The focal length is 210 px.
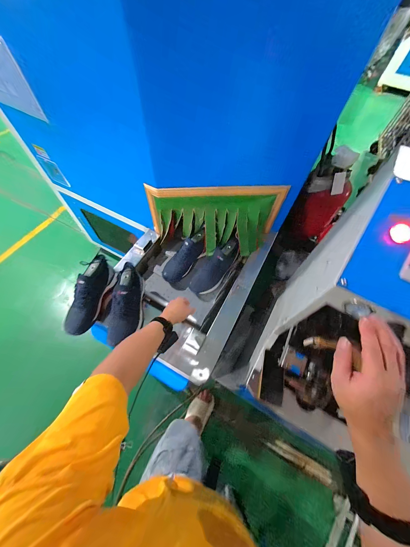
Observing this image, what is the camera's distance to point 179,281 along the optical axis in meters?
0.975

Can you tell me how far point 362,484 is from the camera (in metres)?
0.293

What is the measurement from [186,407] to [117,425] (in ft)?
4.039

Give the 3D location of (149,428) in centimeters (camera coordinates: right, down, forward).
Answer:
(-34.9, 97.4, 129.7)

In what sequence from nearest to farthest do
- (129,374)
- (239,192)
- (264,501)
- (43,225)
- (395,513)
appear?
(395,513)
(129,374)
(239,192)
(264,501)
(43,225)

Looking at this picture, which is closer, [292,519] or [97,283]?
[97,283]

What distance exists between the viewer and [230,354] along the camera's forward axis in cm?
137.6

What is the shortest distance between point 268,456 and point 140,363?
52.23 inches

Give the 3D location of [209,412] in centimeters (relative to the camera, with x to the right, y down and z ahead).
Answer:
(3.0, 86.5, 128.9)

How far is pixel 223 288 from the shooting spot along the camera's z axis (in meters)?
0.952

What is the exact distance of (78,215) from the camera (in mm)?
1479

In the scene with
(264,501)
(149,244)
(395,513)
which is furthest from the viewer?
(264,501)

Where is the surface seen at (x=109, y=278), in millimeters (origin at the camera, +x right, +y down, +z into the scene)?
(-407, 21, 885)

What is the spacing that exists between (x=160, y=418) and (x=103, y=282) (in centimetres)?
102.3

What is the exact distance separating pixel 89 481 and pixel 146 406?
131.3cm

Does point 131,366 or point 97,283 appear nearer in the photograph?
point 131,366

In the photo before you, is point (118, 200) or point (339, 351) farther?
point (118, 200)

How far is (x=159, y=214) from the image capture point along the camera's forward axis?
959 mm

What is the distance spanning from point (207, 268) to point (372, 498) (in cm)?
79.5

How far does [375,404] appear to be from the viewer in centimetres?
29.6

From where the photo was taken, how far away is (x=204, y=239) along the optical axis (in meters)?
0.991

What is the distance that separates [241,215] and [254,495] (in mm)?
1596

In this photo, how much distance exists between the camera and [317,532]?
3.392ft
